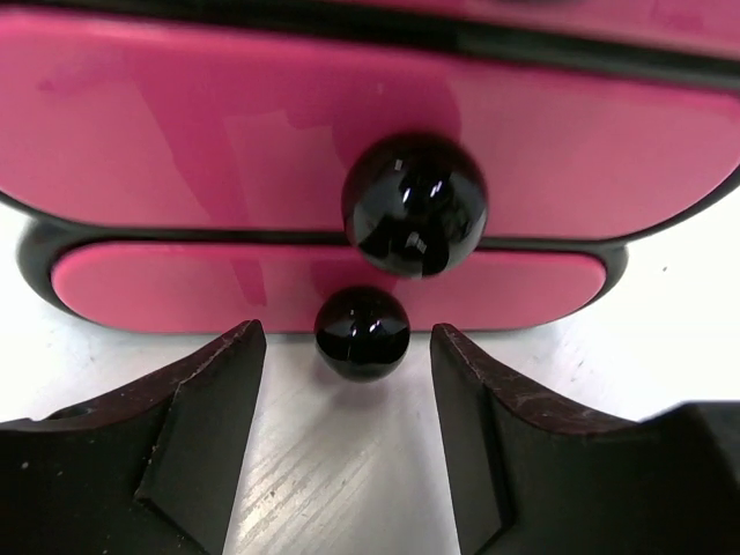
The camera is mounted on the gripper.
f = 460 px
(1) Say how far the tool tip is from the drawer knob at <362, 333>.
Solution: 0.8 inches
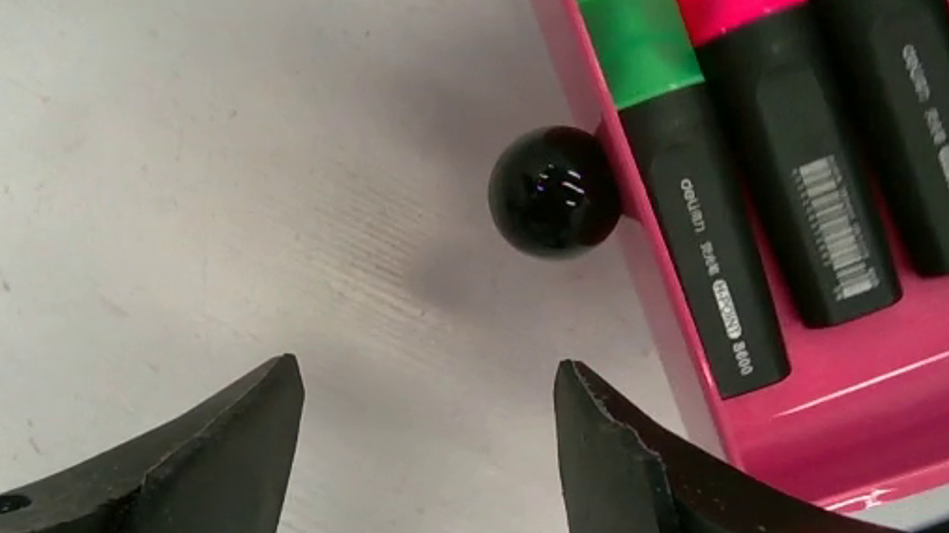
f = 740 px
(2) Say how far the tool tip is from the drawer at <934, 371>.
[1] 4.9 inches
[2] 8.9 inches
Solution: 1
